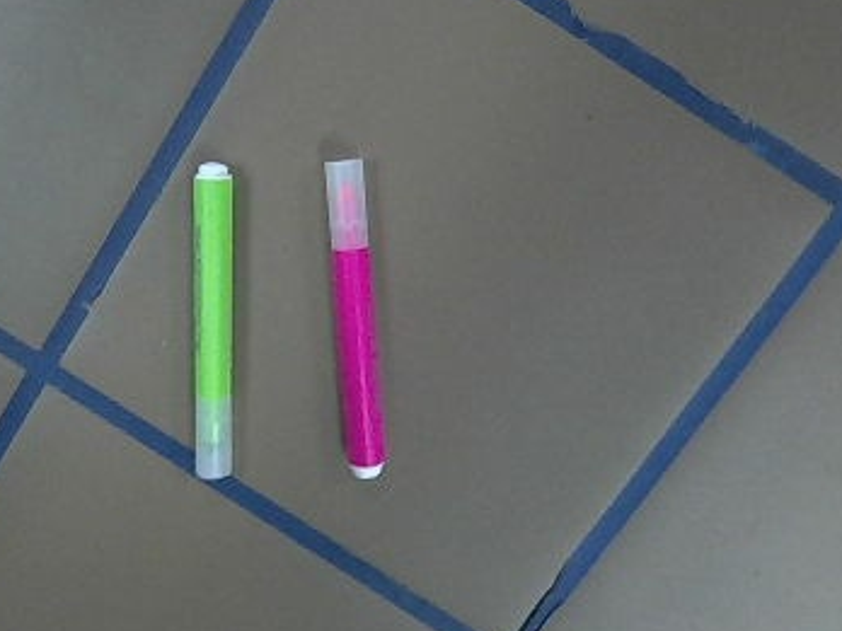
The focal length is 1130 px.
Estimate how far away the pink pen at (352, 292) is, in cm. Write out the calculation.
True span ≈ 13.1 cm
Endpoints: (342, 161), (367, 477)
Span in pixels = √((367 - 342)² + (477 - 161)²) = 317 px
Depth = focal length × true span / span in pixels = 1130 × 13.1 / 317 = 46.7 cm
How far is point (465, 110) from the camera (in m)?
0.448
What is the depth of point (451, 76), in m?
0.446
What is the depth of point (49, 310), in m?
0.488
